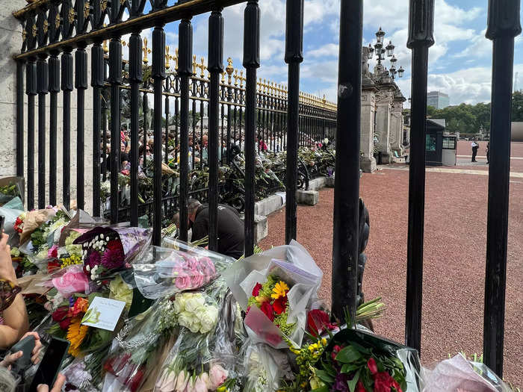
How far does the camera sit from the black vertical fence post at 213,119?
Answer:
Close to 278 cm.
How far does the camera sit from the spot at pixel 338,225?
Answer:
Close to 239 cm.
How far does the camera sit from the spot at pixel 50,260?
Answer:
Close to 319 cm.
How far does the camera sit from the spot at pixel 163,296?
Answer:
Close to 260 cm.
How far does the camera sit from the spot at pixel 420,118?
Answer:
Close to 224 cm.
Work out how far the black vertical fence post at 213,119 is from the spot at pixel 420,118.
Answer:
Roughly 118 cm.
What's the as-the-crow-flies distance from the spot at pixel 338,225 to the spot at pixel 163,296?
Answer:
It comes to 105 cm.
